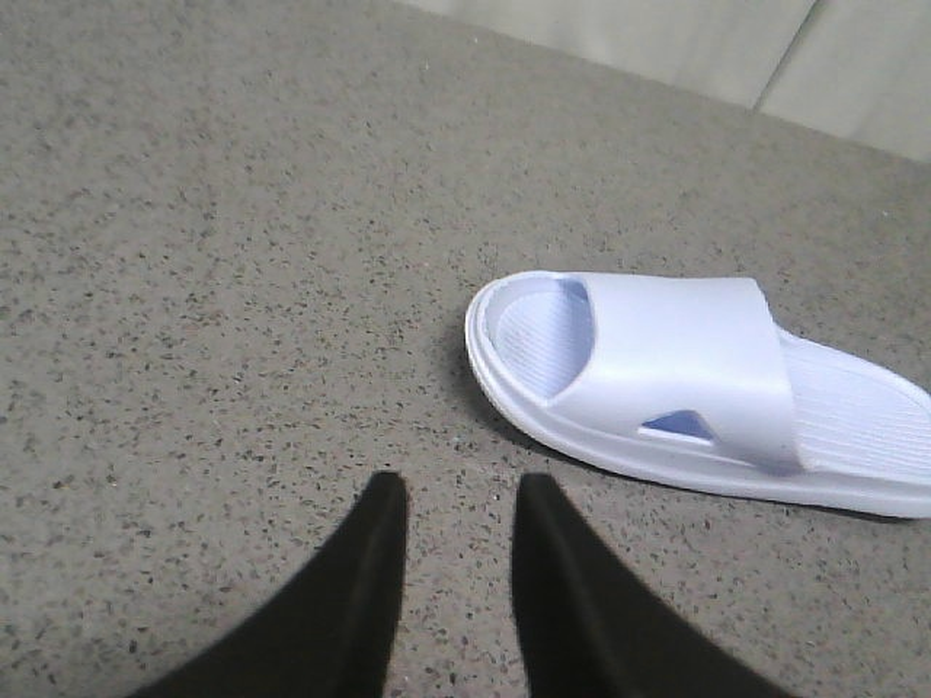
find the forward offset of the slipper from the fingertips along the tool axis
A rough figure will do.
About 15 cm along the axis.
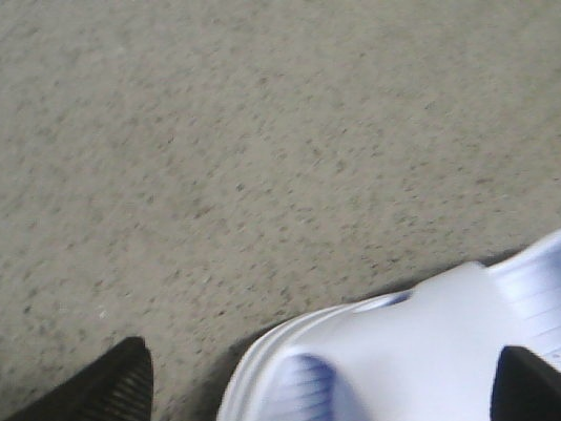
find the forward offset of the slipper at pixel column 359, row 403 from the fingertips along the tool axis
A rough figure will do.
About 3 cm along the axis.
